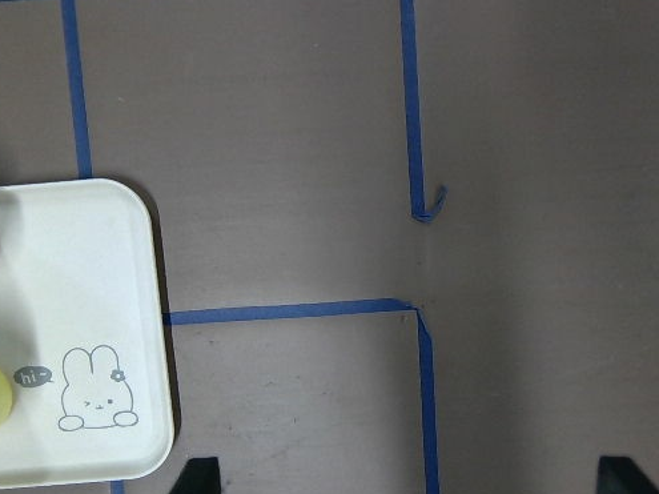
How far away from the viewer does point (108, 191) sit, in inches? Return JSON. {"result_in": 18.0}
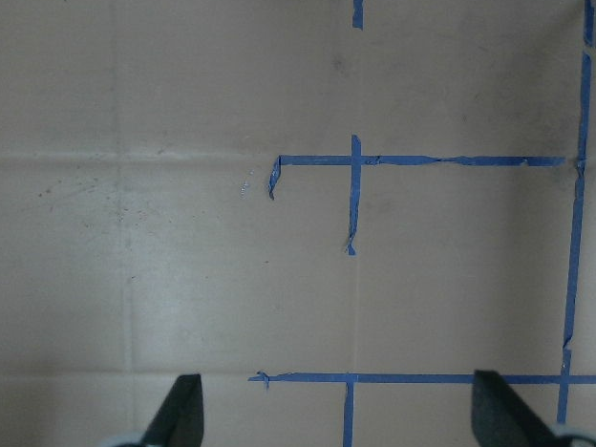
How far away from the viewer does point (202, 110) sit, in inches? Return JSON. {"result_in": 18.4}
